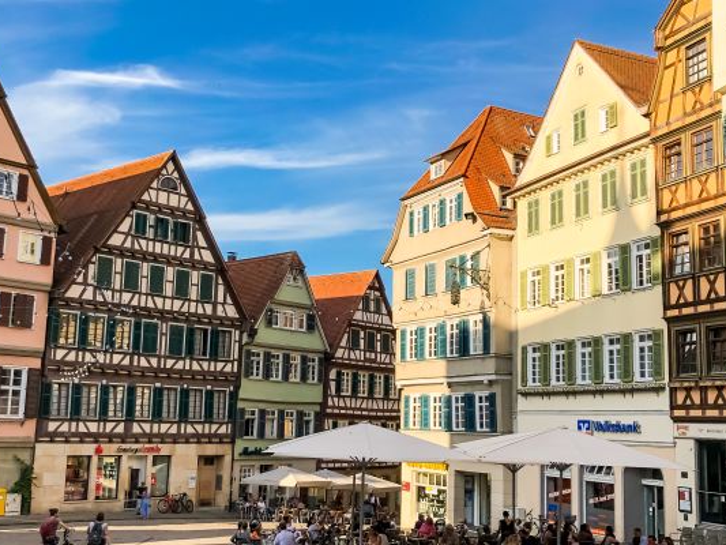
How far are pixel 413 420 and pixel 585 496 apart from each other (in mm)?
10900

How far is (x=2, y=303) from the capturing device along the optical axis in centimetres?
3671

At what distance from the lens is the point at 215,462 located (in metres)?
44.9

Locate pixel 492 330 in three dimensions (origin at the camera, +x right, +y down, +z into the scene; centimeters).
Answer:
(457, 205, 3420)

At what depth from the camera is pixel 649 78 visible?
3219 centimetres

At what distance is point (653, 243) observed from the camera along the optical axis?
27.1m

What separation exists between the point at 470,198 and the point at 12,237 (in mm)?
17777

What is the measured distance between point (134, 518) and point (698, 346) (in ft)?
77.8

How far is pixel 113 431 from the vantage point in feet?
133

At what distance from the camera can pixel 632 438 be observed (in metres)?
27.3

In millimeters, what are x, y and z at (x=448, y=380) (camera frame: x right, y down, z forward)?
(3248, 4106, 36629)

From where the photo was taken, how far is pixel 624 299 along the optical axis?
28.2 m

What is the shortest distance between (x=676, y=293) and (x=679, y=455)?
14.0 ft

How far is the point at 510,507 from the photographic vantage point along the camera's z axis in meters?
33.0

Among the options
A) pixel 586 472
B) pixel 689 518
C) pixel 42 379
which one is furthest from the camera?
pixel 42 379

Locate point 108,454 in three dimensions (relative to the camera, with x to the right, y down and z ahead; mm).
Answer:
(-10713, 7650, 40165)

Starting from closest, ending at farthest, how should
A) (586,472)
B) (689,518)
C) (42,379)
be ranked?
(689,518) → (586,472) → (42,379)

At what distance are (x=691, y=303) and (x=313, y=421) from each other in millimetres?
28072

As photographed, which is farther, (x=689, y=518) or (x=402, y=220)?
(x=402, y=220)

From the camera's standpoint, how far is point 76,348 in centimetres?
3925

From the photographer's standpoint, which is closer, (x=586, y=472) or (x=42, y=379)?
(x=586, y=472)

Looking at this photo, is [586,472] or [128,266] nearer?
[586,472]

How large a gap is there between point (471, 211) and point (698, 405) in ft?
42.3
